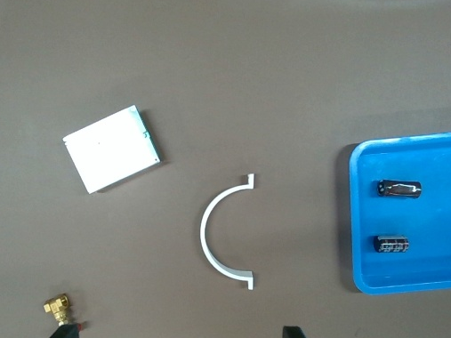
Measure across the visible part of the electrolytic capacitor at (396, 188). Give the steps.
Real size ≈ 6.8 cm
Edges: (377, 187), (420, 190)
Size in pixels = √((420 - 377)² + (190 - 187)²) = 43 px
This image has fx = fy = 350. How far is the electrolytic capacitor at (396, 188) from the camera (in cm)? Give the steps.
Distance from the camera = focal length · real size / size in pixels = 350 · 6.8 / 43 = 55.3 cm
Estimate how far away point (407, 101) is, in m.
0.578
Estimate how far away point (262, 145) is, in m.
0.590
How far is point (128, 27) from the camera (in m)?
0.567
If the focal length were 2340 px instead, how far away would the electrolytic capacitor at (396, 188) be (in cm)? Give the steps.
Distance from the camera = focal length · real size / size in pixels = 2340 · 6.8 / 43 = 370.0 cm
